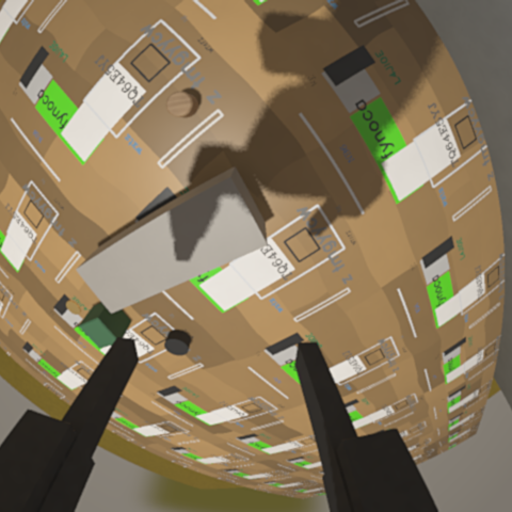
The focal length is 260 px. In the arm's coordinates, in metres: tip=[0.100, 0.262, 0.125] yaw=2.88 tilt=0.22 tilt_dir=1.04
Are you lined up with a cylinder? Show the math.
Cylinder: at (181, 105)
Spot straight below the gripper: (233, 242)
Gap right in the image: about -0.034 m
Gap up in the image: about 0.117 m
Image right, in the arm's axes = (cos(yaw), sin(yaw)) = (cos(2.88), sin(2.88)) = (-0.966, 0.259)
Image up, in the arm's axes = (-sin(yaw), cos(yaw)) = (-0.259, -0.966)
Move = gap right * image right + gap up * image up = -0.034 * (-0.966, 0.259) + 0.117 * (-0.259, -0.966) = (0.003, -0.122) m
New position = tip + move = (0.100, 0.262) + (0.003, -0.122) = (0.103, 0.140) m
Length of the move = sqrt(0.003^2 + (-0.122)^2) = 0.122 m
Lined up (within 0.02 m)? 0.122 >= 0.02, so no
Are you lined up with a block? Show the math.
Block: at (177, 242)
Spot straight below the gripper: (233, 242)
Gap right in the image: about -0.037 m
Gap up in the image: about 0.020 m
Image right, in the arm's axes = (cos(yaw), sin(yaw)) = (cos(2.88), sin(2.88)) = (-0.966, 0.259)
Image up, in the arm's axes = (-sin(yaw), cos(yaw)) = (-0.259, -0.966)
Move = gap right * image right + gap up * image up = -0.037 * (-0.966, 0.259) + 0.020 * (-0.259, -0.966) = (0.031, -0.029) m
New position = tip + move = (0.100, 0.262) + (0.031, -0.029) = (0.131, 0.233) m
Length of the move = sqrt(0.031^2 + (-0.029)^2) = 0.042 m
Lined up (within 0.02 m)? 0.042 >= 0.02, so no
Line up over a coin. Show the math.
Coin: at (73, 307)
Spot straight below the gripper: (233, 242)
Gap right in the image: about -0.208 m
Gap up in the image: about -0.097 m
Image right, in the arm's axes = (cos(yaw), sin(yaw)) = (cos(2.88), sin(2.88)) = (-0.966, 0.259)
Image up, in the arm's axes = (-sin(yaw), cos(yaw)) = (-0.259, -0.966)
Move = gap right * image right + gap up * image up = -0.208 * (-0.966, 0.259) + (-0.097) * (-0.259, -0.966) = (0.226, 0.040) m
New position = tip + move = (0.100, 0.262) + (0.226, 0.040) = (0.326, 0.302) m
Length of the move = sqrt(0.226^2 + 0.040^2) = 0.230 m
Lined up before moving (within 0.02 m)? 0.230 >= 0.02, so no
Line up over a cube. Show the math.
Cube: at (105, 325)
Spot straight below the gripper: (233, 242)
Gap right in the image: about -0.134 m
Gap up in the image: about -0.083 m
Image right, in the arm's axes = (cos(yaw), sin(yaw)) = (cos(2.88), sin(2.88)) = (-0.966, 0.259)
Image up, in the arm's axes = (-sin(yaw), cos(yaw)) = (-0.259, -0.966)
Move = gap right * image right + gap up * image up = -0.134 * (-0.966, 0.259) + (-0.083) * (-0.259, -0.966) = (0.151, 0.045) m
New position = tip + move = (0.100, 0.262) + (0.151, 0.045) = (0.251, 0.307) m
Length of the move = sqrt(0.151^2 + 0.045^2) = 0.158 m
Lined up before moving (within 0.02 m)? 0.158 >= 0.02, so no
